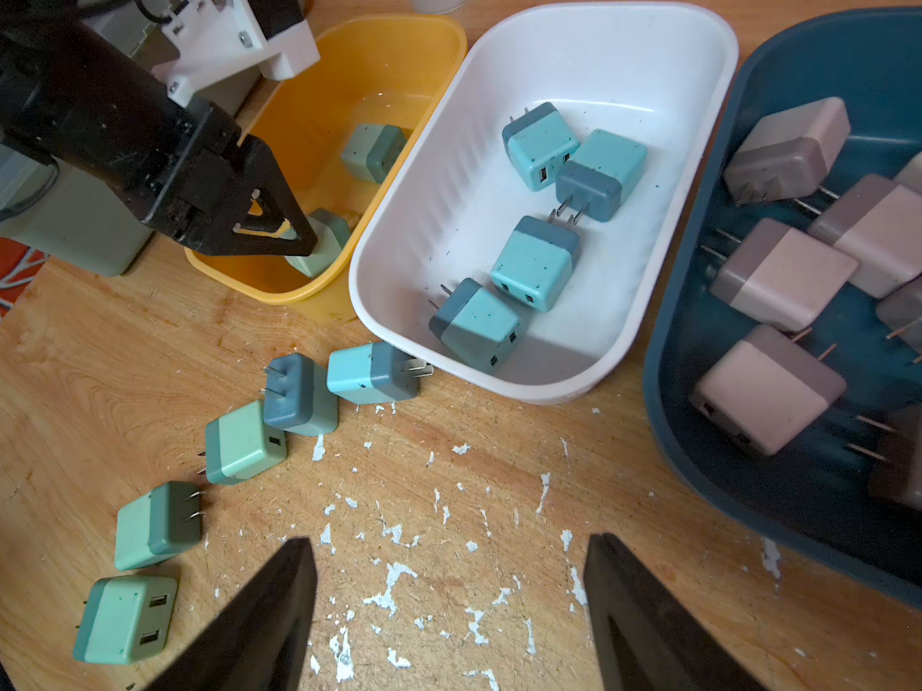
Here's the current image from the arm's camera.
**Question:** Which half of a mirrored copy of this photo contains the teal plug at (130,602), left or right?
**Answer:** right

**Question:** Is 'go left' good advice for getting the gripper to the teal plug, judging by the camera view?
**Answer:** yes

